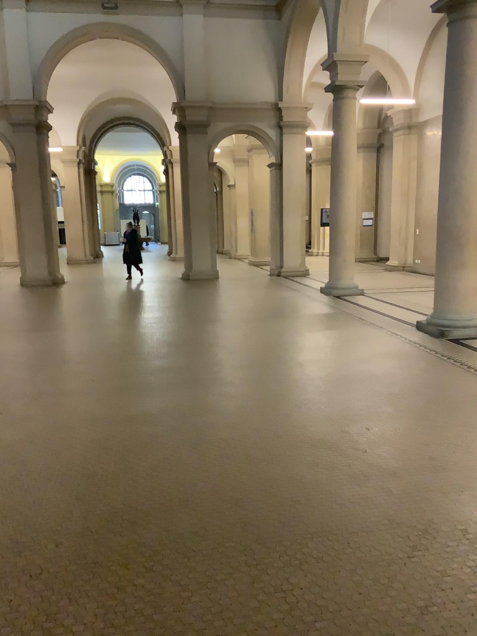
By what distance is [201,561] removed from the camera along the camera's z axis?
2.45 metres

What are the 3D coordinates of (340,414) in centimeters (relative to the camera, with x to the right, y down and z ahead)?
(82, 83, 422)

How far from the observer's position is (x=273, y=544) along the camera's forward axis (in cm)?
257

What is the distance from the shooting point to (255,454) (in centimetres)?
355

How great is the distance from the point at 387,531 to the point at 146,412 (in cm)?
229

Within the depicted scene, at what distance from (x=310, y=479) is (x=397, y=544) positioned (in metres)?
0.73

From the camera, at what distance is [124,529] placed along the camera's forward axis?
2721 mm

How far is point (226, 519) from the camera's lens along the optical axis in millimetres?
2791

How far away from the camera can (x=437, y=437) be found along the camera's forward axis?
377 cm

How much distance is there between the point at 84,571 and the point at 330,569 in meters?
1.11

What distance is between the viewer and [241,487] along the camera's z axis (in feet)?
10.3

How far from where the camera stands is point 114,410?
4.41 meters

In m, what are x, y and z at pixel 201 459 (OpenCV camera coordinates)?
(-0.24, 0.98, 3.49)

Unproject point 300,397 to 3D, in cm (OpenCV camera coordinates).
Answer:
(55, 75, 462)

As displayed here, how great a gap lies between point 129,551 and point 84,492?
2.28ft

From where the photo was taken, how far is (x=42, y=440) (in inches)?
152
